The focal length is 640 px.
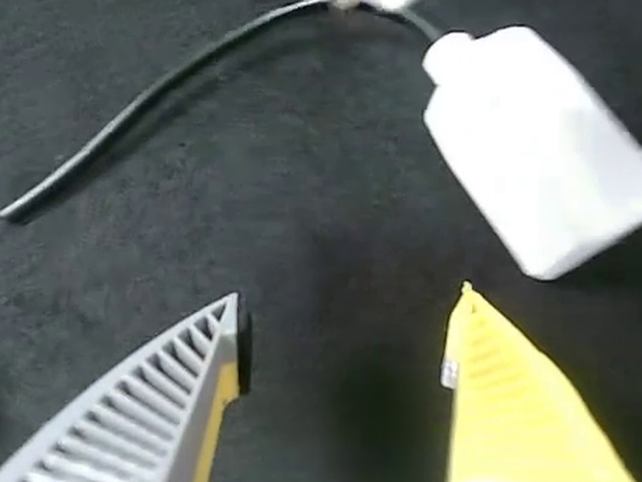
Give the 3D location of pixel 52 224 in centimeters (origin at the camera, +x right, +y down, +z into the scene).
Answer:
(-7.1, -0.4, 16.6)

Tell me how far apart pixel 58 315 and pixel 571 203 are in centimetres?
12.4

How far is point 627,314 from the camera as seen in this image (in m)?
0.153

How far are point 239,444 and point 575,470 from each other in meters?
0.086

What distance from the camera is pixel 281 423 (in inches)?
6.00

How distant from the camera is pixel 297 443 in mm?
151

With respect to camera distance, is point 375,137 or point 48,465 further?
point 375,137

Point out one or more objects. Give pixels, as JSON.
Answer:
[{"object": "black cord", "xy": [141, 107]}]

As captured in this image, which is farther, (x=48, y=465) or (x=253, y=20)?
(x=253, y=20)

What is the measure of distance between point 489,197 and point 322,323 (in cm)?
4.9

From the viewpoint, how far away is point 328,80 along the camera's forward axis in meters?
0.169

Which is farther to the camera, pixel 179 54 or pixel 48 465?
pixel 179 54

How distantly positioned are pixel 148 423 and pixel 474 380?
0.169 ft

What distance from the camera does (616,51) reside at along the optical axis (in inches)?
6.55

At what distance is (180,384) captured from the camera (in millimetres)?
104

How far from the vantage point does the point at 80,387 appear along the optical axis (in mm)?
157

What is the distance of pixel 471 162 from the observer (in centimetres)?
14.7

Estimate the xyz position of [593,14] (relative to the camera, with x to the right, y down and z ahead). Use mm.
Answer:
(70, -58, 169)
